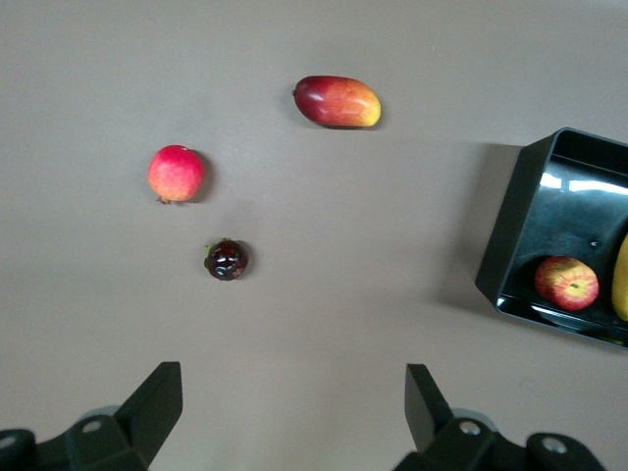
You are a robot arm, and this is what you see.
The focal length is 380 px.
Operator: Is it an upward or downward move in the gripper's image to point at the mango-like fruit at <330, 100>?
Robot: up
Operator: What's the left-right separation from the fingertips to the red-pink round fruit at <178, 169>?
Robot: 17.9 centimetres left
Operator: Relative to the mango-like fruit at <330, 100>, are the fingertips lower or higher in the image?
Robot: lower
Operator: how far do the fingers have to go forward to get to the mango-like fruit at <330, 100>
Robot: 35.8 centimetres
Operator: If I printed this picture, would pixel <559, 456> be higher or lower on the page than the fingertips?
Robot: lower
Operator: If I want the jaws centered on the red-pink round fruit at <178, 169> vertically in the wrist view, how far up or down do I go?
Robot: 12.7 centimetres up
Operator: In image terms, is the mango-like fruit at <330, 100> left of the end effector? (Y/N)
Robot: N
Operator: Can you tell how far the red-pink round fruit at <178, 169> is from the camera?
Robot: 51.5 centimetres
